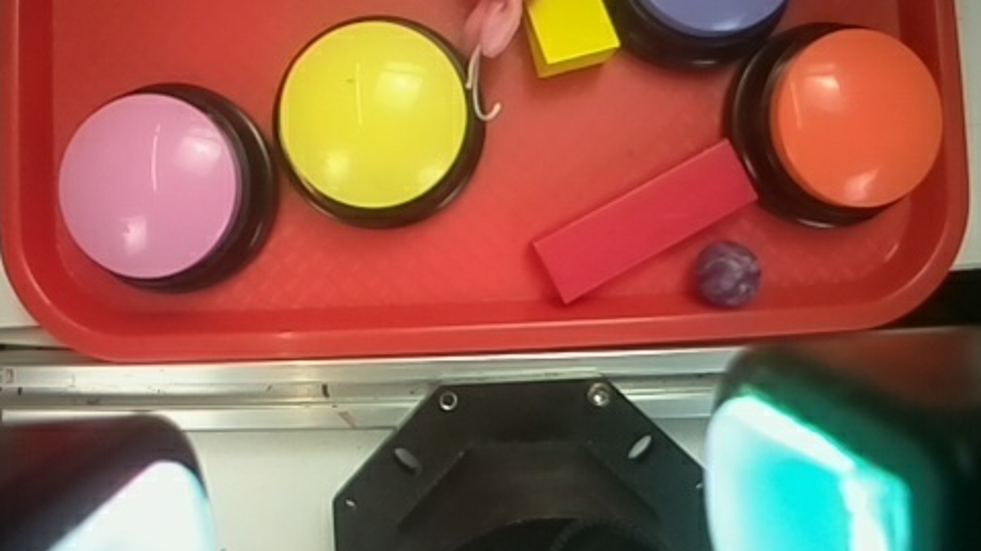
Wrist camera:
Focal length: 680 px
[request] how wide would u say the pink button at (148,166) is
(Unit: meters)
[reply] 0.068 m
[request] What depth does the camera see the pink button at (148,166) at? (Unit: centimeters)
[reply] 24.8 cm
